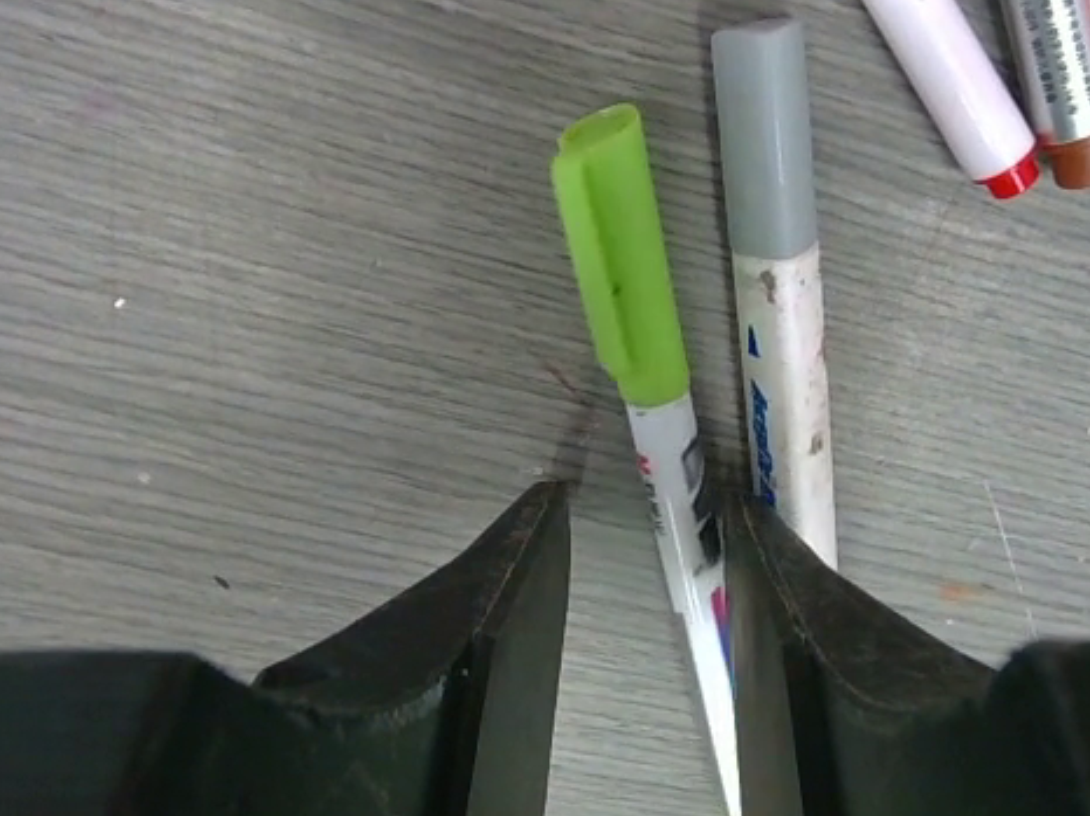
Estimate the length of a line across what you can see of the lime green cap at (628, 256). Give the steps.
Physical size ≈ 1.2 cm
Endpoints: (574, 267), (663, 250)
Apparent size = sqrt((663 - 574)^2 + (267 - 250)^2) = 91 px
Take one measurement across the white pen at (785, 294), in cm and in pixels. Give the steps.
Physical size ≈ 1.2 cm
Endpoints: (737, 298), (823, 291)
Apparent size = sqrt((823 - 737)^2 + (298 - 291)^2) = 86 px
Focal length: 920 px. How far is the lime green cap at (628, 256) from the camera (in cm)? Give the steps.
Distance from the camera = focal length * physical size / apparent size = 920 * 1.2 / 91 = 12.1 cm
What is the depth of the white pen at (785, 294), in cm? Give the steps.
Distance from the camera = focal length * physical size / apparent size = 920 * 1.2 / 86 = 12.8 cm
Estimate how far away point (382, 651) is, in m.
0.080
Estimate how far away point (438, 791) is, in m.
0.061
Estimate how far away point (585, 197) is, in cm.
11.3
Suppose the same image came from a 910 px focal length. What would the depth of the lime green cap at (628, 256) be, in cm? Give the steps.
Distance from the camera = focal length * physical size / apparent size = 910 * 1.2 / 91 = 12.0 cm
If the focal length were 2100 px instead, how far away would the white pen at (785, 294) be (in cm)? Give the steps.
Distance from the camera = focal length * physical size / apparent size = 2100 * 1.2 / 86 = 29.3 cm
